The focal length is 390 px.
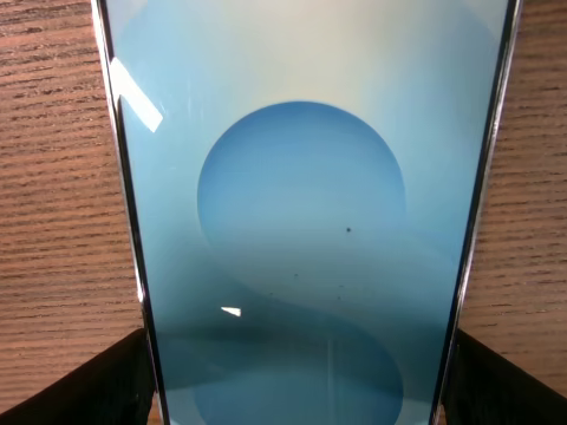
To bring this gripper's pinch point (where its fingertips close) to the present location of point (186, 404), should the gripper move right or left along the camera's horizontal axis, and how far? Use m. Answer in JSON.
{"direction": "left", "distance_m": 0.027}

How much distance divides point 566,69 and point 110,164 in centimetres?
9.5

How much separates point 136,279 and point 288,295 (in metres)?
0.034

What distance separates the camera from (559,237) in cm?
8.5

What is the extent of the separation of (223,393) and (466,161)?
0.252 feet

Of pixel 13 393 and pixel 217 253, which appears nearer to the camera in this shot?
pixel 217 253

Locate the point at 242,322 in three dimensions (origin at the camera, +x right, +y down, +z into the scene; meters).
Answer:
(-0.009, 0.025, 0.087)

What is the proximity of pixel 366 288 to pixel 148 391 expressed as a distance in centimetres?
5.8

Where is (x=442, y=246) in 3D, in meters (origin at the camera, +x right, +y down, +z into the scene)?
(0.034, 0.007, 0.079)

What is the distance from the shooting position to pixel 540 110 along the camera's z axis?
0.075 metres

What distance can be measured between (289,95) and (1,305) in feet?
0.294

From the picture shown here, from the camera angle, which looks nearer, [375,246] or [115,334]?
[375,246]

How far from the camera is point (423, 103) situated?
0.069 m

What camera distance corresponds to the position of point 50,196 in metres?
0.088

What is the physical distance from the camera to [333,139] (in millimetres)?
72

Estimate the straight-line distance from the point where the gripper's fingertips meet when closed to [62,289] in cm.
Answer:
6.0

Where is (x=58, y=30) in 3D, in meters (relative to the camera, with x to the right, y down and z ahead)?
(-0.043, -0.035, 0.075)

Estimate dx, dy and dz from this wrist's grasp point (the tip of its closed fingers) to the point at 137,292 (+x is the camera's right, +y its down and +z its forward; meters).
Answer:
(-0.039, -0.014, 0.000)

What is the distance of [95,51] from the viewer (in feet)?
0.250

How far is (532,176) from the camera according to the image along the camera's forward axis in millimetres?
80

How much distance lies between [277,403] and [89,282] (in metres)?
0.055

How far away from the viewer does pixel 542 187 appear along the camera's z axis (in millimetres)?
81

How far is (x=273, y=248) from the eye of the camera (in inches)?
3.15
